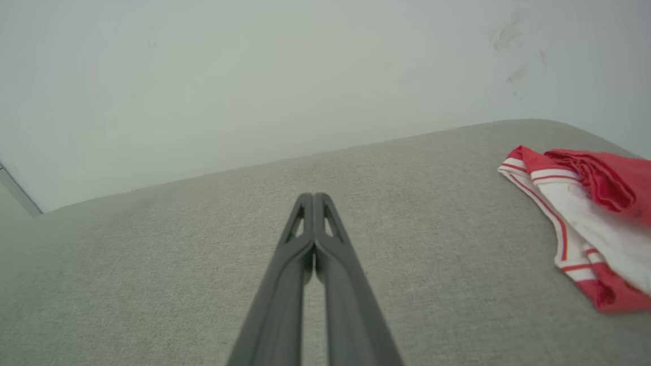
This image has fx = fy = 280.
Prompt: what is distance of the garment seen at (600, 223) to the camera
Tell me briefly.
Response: Estimated at 213 mm.

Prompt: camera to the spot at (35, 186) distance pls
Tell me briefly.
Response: Looks like 797 mm.

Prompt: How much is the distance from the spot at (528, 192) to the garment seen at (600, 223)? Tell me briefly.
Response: Best guess: 76 mm.

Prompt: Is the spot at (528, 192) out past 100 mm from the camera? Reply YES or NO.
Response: YES

